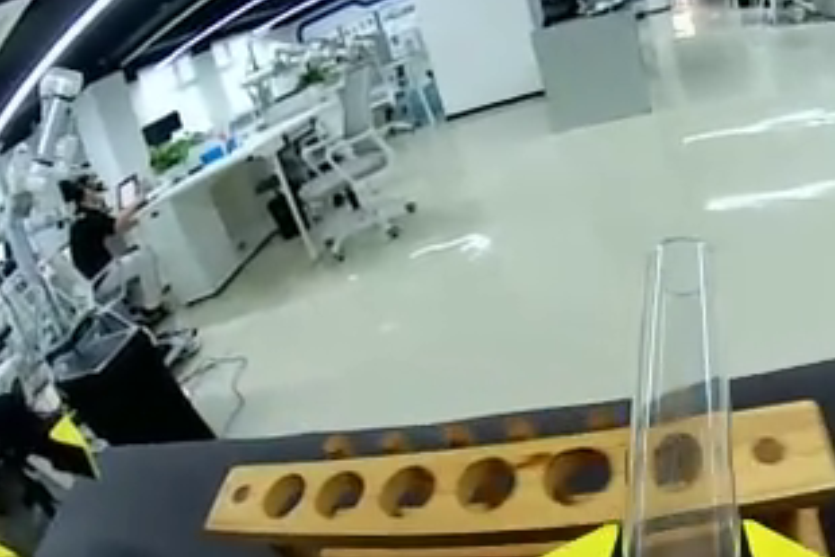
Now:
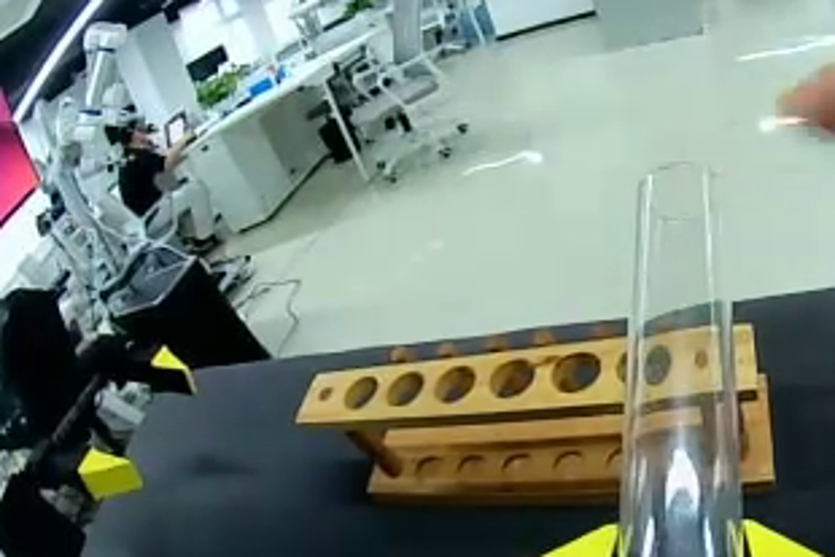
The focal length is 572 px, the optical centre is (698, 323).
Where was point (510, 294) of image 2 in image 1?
[460, 380]
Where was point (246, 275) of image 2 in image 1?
[192, 350]
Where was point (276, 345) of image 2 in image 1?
[220, 425]
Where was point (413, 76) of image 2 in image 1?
[362, 153]
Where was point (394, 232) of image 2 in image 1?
[341, 314]
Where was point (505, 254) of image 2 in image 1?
[454, 338]
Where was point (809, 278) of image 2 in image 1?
[771, 357]
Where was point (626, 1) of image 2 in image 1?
[575, 79]
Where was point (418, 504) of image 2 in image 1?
out of view
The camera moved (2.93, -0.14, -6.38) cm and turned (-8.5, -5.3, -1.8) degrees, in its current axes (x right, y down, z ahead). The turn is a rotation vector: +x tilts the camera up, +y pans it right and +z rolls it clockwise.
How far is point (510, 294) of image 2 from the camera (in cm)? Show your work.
In image 1: (460, 380)
Lens distortion: too large to triangulate
Estimated depth ≈ 174.9 cm
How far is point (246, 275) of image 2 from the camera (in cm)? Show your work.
In image 1: (192, 350)
Lens distortion: too large to triangulate
Estimated depth ≈ 227.9 cm
